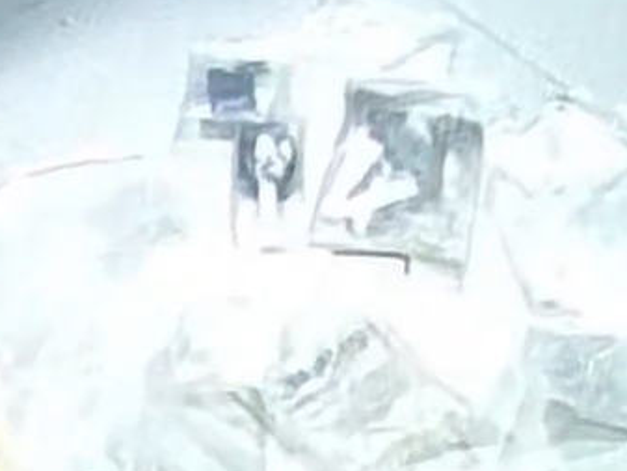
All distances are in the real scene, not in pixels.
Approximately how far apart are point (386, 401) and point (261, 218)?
142 mm

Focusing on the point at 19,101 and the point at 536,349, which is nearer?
the point at 536,349

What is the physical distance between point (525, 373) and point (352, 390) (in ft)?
0.300

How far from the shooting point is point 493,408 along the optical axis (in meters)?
0.741

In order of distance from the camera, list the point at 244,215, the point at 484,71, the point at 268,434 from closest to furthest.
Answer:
the point at 268,434 → the point at 244,215 → the point at 484,71

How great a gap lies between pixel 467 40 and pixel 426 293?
222 mm

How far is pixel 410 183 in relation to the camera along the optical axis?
852 millimetres

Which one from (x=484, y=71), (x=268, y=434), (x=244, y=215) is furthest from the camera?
(x=484, y=71)

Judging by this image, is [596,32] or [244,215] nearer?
[244,215]

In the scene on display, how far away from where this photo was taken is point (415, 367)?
76.8 cm

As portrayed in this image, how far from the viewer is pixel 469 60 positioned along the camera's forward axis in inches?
36.77

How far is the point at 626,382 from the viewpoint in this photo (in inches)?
29.14

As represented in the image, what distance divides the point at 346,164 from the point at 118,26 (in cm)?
18.9

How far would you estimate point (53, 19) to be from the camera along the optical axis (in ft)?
3.058

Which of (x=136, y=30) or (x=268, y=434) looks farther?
(x=136, y=30)

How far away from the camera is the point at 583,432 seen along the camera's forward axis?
2.439 ft

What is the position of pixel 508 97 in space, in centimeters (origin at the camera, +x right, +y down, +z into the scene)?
(12.2, -8.6, 90.0)

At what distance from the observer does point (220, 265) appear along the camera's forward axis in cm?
80.8

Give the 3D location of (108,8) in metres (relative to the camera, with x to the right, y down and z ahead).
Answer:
(-0.133, -0.148, 0.944)

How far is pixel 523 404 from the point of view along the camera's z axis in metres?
0.738

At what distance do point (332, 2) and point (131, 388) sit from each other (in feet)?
1.204

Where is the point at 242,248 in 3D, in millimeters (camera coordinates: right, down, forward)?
(-40, 7, 822)

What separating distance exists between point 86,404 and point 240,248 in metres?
0.175
